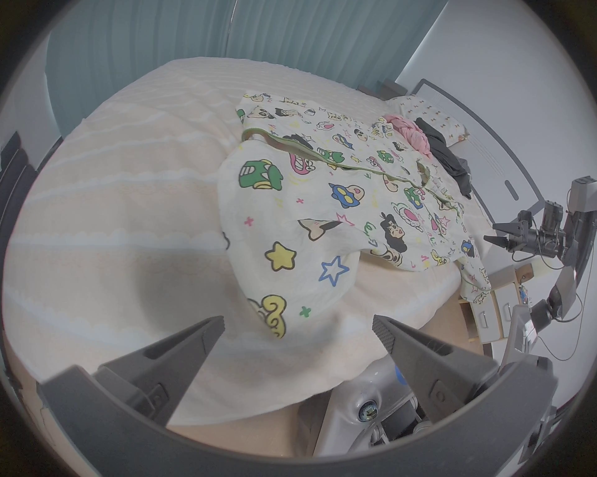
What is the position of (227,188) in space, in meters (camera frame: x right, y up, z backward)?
(-0.062, 0.045, -0.131)

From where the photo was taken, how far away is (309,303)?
11.1cm

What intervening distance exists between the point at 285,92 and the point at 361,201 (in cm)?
43.2

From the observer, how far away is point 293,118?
0.860 ft

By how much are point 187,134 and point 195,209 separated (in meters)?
0.135

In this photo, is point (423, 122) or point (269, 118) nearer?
point (269, 118)

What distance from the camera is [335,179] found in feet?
0.657

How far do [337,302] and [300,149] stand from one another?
186 millimetres

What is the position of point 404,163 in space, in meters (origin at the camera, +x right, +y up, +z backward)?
(0.275, 0.196, -0.349)

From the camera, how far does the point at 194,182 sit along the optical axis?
5.30 inches

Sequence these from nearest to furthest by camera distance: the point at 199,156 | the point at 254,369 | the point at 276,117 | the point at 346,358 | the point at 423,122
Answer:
1. the point at 254,369
2. the point at 346,358
3. the point at 199,156
4. the point at 276,117
5. the point at 423,122

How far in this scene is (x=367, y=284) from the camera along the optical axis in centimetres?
14.2

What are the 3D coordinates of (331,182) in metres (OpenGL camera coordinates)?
(0.042, 0.072, -0.195)

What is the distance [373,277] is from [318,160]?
0.168 meters

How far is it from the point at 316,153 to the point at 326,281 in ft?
0.559

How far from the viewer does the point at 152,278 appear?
0.089 m

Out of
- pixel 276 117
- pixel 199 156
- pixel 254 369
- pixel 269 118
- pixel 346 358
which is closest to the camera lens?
pixel 254 369

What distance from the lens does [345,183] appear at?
205 millimetres

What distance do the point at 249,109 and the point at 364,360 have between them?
0.389 meters

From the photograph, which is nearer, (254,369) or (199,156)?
(254,369)

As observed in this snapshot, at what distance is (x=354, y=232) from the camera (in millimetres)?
124

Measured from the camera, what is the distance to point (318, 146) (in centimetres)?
23.6

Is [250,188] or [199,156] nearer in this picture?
[250,188]
